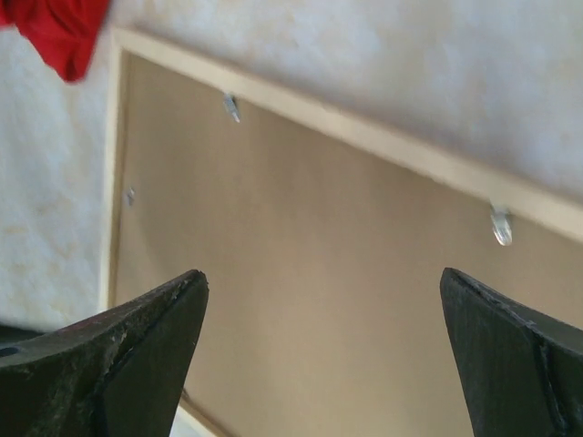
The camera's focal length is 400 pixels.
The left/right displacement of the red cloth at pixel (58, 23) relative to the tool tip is two hundred seventeen millimetres to the left.
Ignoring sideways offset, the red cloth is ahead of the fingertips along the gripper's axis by two hundred forty-four millimetres.
